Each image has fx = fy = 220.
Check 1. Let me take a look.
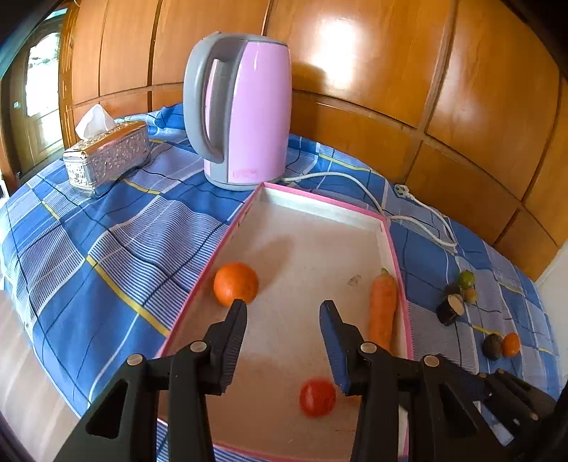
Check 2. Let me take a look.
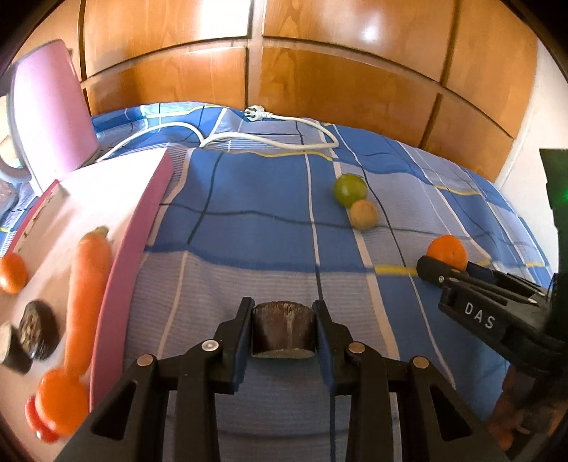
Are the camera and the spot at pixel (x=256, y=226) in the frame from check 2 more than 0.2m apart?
No
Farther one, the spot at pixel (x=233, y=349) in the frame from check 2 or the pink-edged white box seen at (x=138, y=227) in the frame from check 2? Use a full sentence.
Given the spot at pixel (x=233, y=349) in the frame from check 2 and the pink-edged white box seen at (x=138, y=227) in the frame from check 2, the farther one from the lens is the pink-edged white box seen at (x=138, y=227) in the frame from check 2.
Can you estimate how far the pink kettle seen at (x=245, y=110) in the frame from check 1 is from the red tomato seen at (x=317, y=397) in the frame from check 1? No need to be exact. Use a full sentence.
The segment joining the red tomato seen at (x=317, y=397) in the frame from check 1 and the pink kettle seen at (x=245, y=110) in the frame from check 1 has a length of 0.31m.
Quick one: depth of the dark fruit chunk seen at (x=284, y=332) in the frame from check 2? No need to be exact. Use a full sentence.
The depth of the dark fruit chunk seen at (x=284, y=332) in the frame from check 2 is 0.09m.
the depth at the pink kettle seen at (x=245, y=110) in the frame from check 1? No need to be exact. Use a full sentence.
The pink kettle seen at (x=245, y=110) in the frame from check 1 is at a depth of 0.24m.
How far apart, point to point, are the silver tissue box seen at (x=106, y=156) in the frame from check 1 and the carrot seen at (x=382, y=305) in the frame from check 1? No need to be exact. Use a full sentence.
The Euclidean distance from the silver tissue box seen at (x=106, y=156) in the frame from check 1 to the carrot seen at (x=382, y=305) in the frame from check 1 measures 0.45m.
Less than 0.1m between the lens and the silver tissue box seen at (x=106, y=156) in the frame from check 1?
No
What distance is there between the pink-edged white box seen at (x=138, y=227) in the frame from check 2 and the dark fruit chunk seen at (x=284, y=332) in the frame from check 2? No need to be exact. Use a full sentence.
In the real scene, the pink-edged white box seen at (x=138, y=227) in the frame from check 2 and the dark fruit chunk seen at (x=284, y=332) in the frame from check 2 are separated by 0.12m, point to point.
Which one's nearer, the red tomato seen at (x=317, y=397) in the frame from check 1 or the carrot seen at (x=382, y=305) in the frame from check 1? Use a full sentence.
Comparing the red tomato seen at (x=317, y=397) in the frame from check 1 and the carrot seen at (x=382, y=305) in the frame from check 1, the smaller distance from the camera belongs to the red tomato.
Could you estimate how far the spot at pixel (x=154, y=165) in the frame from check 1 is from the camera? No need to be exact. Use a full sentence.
The distance between the camera and the spot at pixel (x=154, y=165) in the frame from check 1 comes out to 0.36m.
